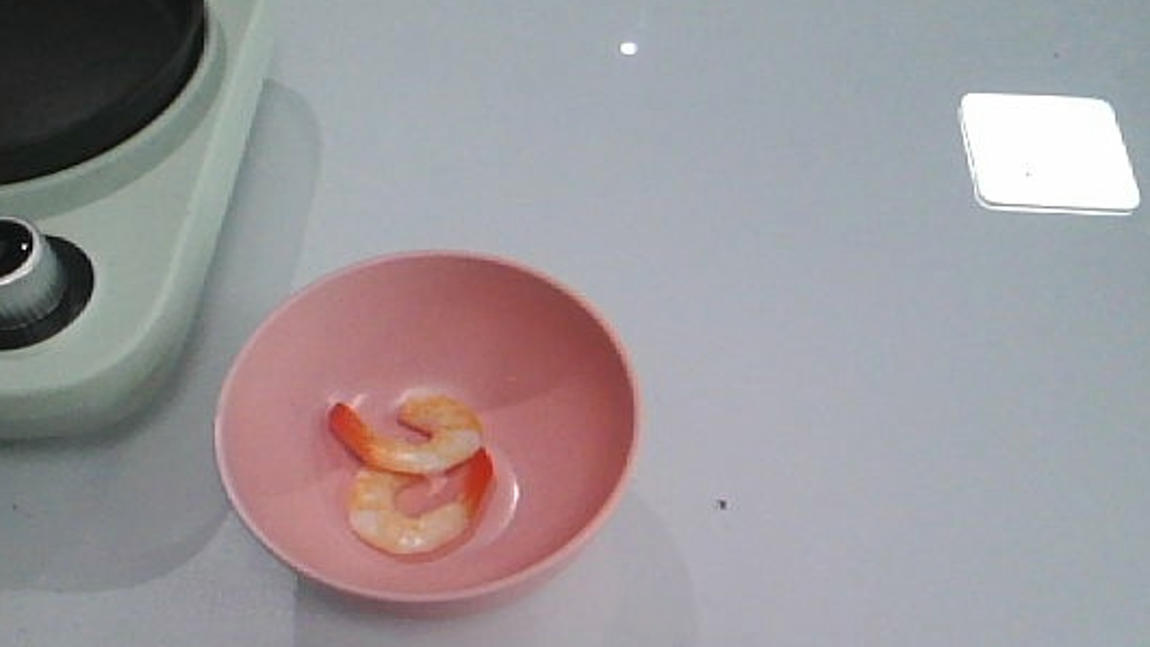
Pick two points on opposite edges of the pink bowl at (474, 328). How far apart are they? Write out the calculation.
Real size ≈ 13.2 cm
Edge pixels: (215, 428), (636, 428)
Size in pixels = 636 - 215 = 421 px
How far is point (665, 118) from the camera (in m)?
0.50
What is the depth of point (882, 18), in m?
0.54
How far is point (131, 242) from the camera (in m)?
0.38
